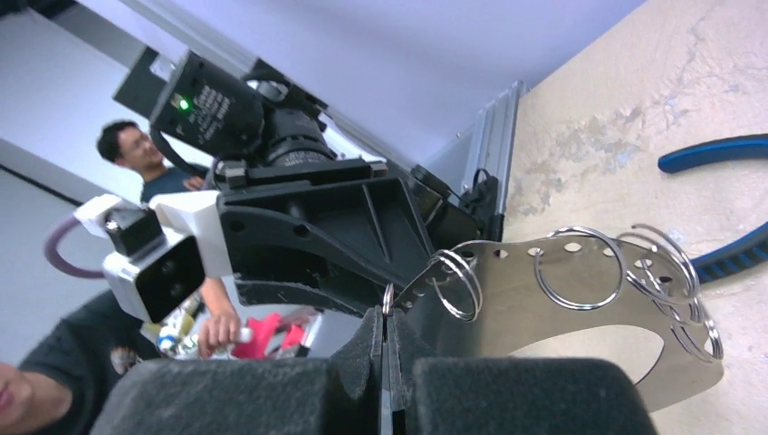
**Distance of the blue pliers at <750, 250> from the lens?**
~22.8 cm.

